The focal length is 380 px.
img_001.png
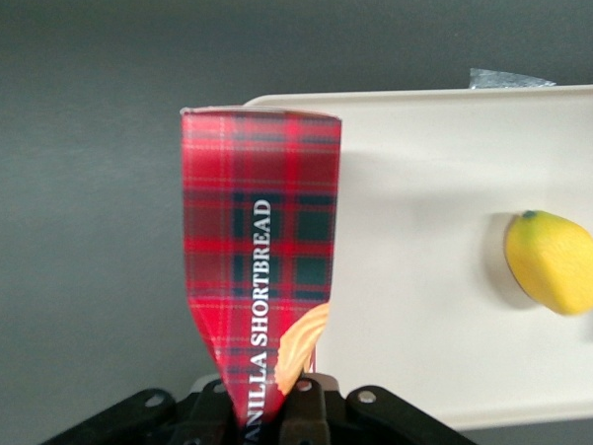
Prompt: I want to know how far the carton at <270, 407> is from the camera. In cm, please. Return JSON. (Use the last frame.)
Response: {"answer_cm": 10.4}

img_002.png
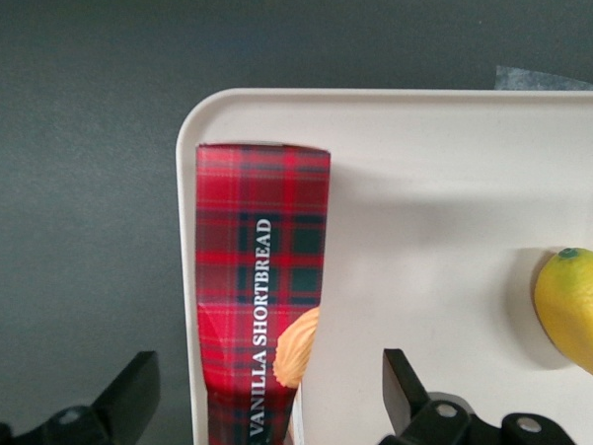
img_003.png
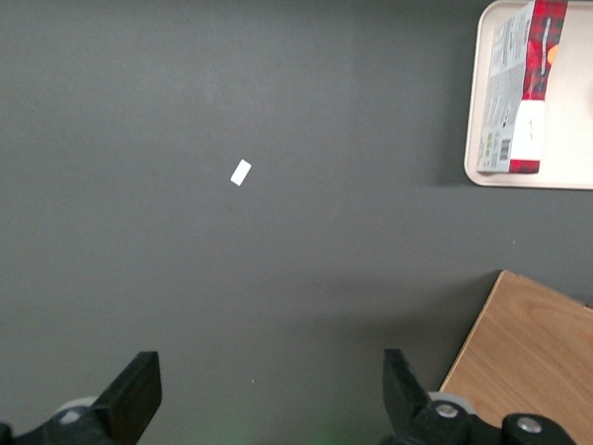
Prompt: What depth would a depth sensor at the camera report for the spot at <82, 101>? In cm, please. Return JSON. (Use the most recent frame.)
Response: {"answer_cm": 57.9}

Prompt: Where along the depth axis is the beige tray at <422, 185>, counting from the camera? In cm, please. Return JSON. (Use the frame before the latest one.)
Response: {"answer_cm": 22.5}

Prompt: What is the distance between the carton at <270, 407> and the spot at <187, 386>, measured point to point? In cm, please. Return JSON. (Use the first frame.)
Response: {"answer_cm": 22.4}

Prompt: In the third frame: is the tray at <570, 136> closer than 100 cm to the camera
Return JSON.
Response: {"answer": true}

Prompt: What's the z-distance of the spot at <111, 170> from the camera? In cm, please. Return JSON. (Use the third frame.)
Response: {"answer_cm": 59.5}

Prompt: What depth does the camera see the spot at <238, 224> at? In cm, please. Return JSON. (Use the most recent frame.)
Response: {"answer_cm": 60.7}

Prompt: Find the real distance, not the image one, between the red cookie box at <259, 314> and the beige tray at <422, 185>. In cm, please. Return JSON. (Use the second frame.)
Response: {"answer_cm": 14.6}

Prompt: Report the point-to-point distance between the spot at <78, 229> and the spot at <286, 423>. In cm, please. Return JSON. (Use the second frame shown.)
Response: {"answer_cm": 15.9}

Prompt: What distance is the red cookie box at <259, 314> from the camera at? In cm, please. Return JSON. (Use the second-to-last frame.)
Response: {"answer_cm": 11.8}

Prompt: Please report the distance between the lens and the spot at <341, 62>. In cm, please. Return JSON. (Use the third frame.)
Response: {"answer_cm": 57.2}

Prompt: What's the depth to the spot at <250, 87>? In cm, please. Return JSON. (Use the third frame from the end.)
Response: {"answer_cm": 27.0}

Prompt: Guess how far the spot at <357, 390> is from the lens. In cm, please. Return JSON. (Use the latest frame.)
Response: {"answer_cm": 64.9}

